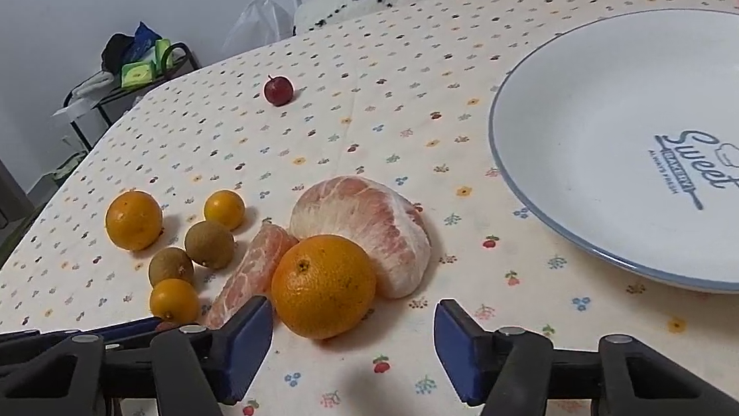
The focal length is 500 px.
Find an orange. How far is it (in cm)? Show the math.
Position in the image: (324, 279)
Edge pixels: (303, 240), (342, 332)
Size in pixels = √((342 − 303)² + (332 − 240)²) = 100 px
Real size ≈ 3.9 cm
Distance from the camera = focal length × real size ÷ size in pixels = 500 × 3.9 ÷ 100 = 19.5 cm
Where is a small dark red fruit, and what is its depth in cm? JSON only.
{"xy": [276, 91], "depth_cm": 39.4}
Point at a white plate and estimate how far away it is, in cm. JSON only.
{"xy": [696, 148], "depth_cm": 19.6}
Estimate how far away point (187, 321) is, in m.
0.229
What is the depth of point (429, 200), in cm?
24.6
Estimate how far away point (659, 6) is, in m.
0.325
